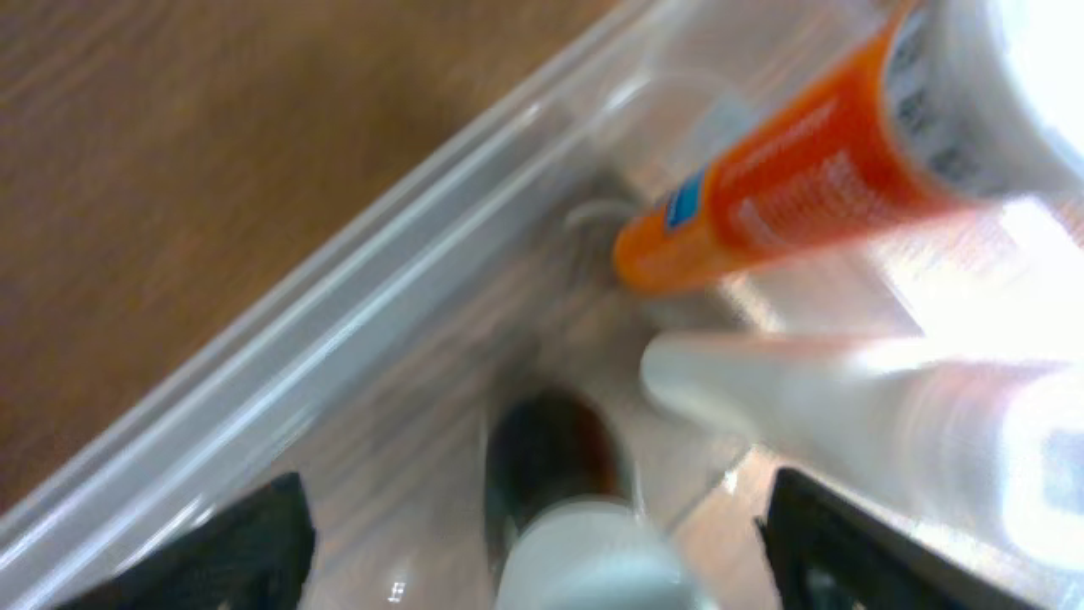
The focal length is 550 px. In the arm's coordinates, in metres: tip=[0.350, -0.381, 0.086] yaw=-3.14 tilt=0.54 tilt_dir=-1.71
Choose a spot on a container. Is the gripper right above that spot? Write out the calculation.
Container: pixel (932, 129)
Going straight down, the gripper lands at: (538, 500)
Gap right in the image ≈ 0.040 m
Gap up in the image ≈ 0.050 m
Image right, in the arm's axes = (cos(yaw), sin(yaw)) = (cos(-3.14), sin(-3.14)) = (-1.000, -0.002)
Image up, in the arm's axes = (-sin(yaw), cos(yaw)) = (0.002, -1.000)
Move = gap right · image right + gap up · image up = 0.040 · (-1.000, -0.002) + 0.050 · (0.002, -1.000) = (-0.040, -0.050) m
Target = tip + move = (0.350, -0.381) + (-0.040, -0.050) = (0.310, -0.431) m
Distance to move = √((-0.040)² + (-0.050)²) = 0.064 m
Lined up (within 0.02 m)? 0.064 ≥ 0.02, so no
